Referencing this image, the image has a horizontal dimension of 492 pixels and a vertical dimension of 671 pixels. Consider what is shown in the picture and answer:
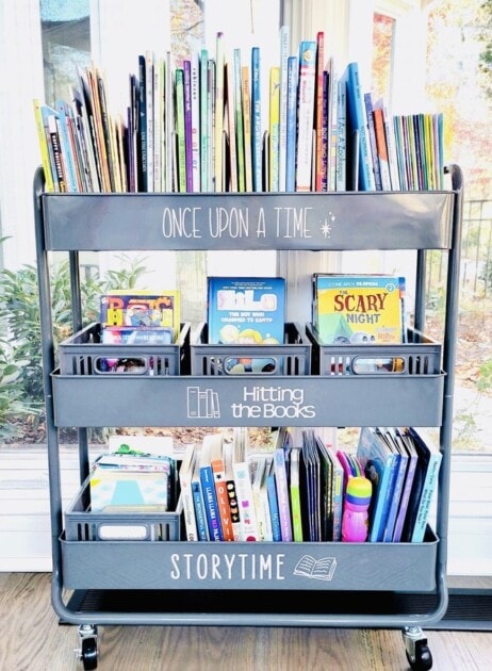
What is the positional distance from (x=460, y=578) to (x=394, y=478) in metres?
0.65

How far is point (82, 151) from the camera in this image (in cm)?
116

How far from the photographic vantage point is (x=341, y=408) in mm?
1196

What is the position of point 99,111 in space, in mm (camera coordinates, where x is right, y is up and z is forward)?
(-294, 449, 1150)

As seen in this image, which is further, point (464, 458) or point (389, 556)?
point (464, 458)

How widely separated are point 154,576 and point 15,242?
1.04 m

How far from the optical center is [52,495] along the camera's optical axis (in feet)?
4.27

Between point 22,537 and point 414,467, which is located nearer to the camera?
point 414,467

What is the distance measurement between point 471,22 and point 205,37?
0.75 metres

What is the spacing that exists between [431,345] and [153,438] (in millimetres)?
726

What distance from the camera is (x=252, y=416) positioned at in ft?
3.94

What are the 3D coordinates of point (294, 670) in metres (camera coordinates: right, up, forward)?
(0.11, -0.79, 1.35)

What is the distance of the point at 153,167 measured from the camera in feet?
3.84

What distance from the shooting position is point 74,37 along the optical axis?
5.20ft

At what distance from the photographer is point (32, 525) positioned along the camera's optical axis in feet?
5.68

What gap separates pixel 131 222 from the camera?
3.76 ft

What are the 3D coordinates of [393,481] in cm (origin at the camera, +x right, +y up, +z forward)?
(33, -33, 129)

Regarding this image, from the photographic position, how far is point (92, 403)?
1.19 m

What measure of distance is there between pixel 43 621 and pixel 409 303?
137 centimetres

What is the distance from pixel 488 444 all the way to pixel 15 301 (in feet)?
5.04
